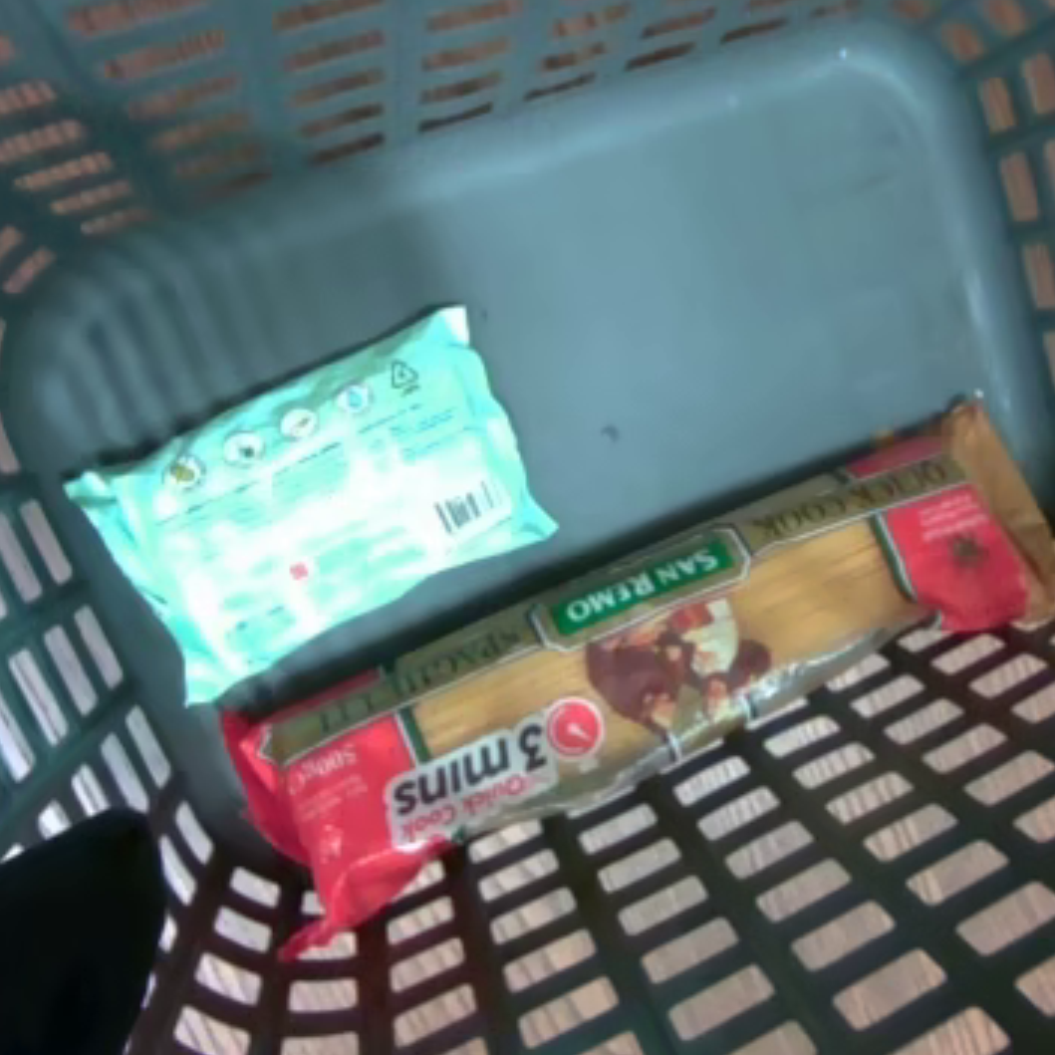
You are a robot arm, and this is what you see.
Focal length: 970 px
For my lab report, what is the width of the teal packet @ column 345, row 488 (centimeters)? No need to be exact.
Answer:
About 8cm.
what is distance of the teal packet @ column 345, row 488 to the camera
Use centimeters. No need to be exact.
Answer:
About 31cm.
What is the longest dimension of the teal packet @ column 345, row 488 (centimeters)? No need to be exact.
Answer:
About 13cm.
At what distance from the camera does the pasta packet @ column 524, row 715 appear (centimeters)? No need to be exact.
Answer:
About 32cm.
